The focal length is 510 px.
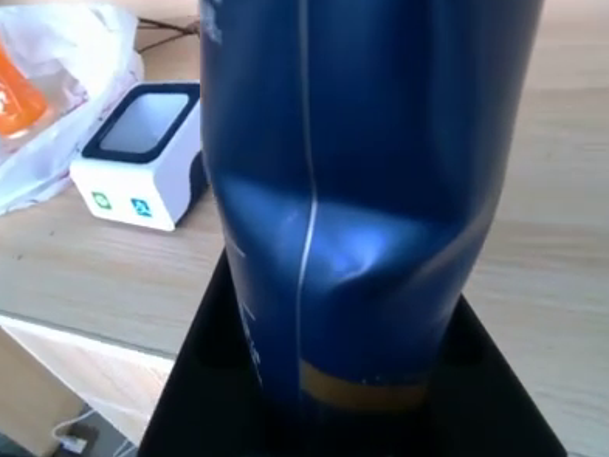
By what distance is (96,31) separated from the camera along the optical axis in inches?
23.79

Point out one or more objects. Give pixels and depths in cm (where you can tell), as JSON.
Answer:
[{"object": "scanner", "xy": [146, 152], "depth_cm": 37.9}, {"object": "tube", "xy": [364, 188]}]

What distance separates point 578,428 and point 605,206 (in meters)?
0.141

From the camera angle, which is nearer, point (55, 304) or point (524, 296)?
point (524, 296)

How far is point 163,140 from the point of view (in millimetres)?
382

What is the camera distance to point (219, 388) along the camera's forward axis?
0.077m

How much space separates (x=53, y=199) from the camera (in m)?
0.486

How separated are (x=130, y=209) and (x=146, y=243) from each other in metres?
0.030

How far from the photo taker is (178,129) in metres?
0.385

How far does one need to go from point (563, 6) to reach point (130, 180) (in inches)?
16.22

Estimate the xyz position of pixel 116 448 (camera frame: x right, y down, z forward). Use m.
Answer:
(-0.518, 0.609, 1.373)

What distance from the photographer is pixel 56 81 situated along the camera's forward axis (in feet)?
2.095

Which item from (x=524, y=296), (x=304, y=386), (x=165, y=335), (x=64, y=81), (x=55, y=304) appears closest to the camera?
(x=304, y=386)

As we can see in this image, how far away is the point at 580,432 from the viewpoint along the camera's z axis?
0.770 feet

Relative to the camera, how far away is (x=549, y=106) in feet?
1.266

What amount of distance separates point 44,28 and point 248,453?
693 mm

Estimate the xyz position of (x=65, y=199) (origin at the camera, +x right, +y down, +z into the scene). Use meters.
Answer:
(-0.230, -0.028, 0.481)

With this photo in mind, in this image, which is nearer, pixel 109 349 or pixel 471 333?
pixel 471 333
